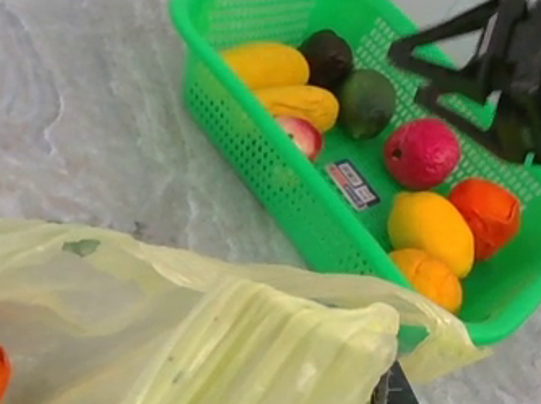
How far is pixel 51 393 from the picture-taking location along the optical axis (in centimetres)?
35.4

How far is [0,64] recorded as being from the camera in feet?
1.71

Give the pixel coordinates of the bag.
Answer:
(143, 382)

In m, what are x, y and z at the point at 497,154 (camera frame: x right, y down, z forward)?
(0.149, -0.031, 0.403)

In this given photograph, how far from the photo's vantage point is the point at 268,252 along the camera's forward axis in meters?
0.51

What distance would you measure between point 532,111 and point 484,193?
22.6 cm

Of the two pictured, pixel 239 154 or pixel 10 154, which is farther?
pixel 239 154

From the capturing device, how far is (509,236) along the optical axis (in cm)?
55.4

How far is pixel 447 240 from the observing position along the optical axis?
0.51 m

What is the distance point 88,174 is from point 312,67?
249 millimetres

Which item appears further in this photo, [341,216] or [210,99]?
[210,99]

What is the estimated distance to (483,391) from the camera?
505 millimetres

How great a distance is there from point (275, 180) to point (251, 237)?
52 millimetres

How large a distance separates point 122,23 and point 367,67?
0.814 ft

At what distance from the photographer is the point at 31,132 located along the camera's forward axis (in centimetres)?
49.3

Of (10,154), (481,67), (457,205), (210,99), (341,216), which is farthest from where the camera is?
(457,205)

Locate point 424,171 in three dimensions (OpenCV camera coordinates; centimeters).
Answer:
(14.3, -2.9, 57.8)

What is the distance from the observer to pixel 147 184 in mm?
504
